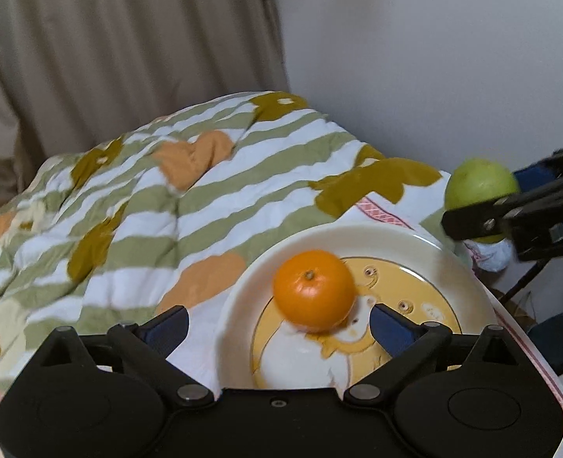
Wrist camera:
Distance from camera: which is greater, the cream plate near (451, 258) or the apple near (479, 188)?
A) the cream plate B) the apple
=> A
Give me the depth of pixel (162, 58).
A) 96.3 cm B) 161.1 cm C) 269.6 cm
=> A
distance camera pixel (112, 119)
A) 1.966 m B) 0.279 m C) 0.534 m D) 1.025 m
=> D
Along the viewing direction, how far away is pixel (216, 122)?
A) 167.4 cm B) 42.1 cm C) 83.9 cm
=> C
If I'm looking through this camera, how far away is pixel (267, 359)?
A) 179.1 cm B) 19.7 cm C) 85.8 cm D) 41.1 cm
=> B
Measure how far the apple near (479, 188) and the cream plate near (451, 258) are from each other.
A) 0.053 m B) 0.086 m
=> B
